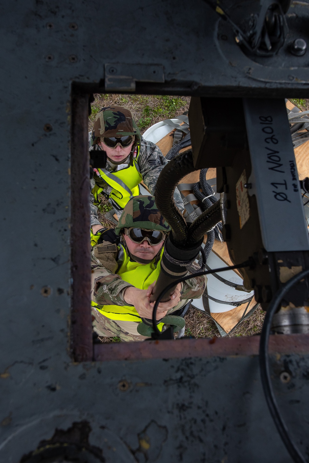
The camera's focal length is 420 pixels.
**Please tell me the depth of the camouflage helmet cover at (x=142, y=215) as seen from the camera. Report lengths in centimetres. A rough figure will do.**
230 centimeters

**distance the tinted goggle lens at (x=146, y=234) and the male soldier at (x=132, y=272)
Report lengths in centimetres. A rough figure will do.**
28 centimeters

**Is the gap between the camera and the tinted goggle lens at (x=146, y=234) smaller than 100 centimeters? Yes or no?**
No

**What distance is the male soldier at (x=132, y=272) from the camera at? Report lengths in centimetres. A rough figure will do.**
247 centimeters

